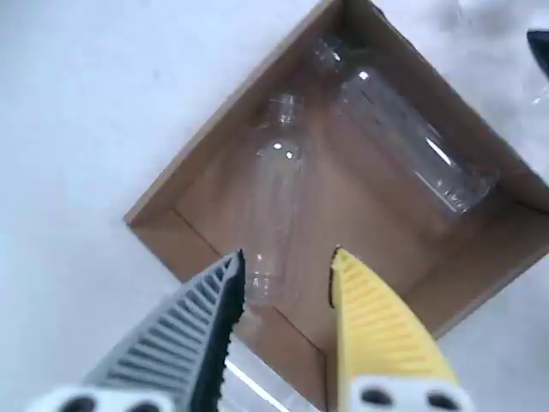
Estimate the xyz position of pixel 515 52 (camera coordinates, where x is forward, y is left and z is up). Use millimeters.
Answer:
(216, -136, 85)

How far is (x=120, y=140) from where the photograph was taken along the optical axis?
9.88 inches

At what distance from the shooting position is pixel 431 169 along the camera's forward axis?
8.96 inches

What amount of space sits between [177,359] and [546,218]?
19.4 centimetres

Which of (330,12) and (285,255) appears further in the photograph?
(285,255)

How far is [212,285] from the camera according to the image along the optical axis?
115mm

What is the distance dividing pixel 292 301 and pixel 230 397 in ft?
0.28

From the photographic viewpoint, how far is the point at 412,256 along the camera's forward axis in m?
0.24

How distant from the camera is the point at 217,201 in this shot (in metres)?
0.25

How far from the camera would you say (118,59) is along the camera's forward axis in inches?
9.61

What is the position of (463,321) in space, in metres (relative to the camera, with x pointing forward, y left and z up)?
(0.238, -0.117, -0.071)

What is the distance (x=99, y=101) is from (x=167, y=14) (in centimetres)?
7.0

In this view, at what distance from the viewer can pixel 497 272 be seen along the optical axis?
0.20 metres

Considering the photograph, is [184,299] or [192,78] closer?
[184,299]

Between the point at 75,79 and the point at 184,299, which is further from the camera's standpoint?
the point at 75,79

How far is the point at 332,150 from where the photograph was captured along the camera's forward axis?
0.23m

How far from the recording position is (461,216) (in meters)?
0.23

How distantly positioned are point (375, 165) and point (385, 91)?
4.3cm

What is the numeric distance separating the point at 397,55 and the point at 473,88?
0.185ft

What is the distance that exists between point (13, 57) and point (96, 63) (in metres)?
0.06

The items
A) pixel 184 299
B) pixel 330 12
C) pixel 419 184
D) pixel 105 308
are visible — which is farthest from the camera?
pixel 105 308

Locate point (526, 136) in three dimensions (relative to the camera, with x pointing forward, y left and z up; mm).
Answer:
(220, -144, 40)

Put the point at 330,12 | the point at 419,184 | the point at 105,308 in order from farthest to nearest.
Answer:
the point at 105,308
the point at 419,184
the point at 330,12
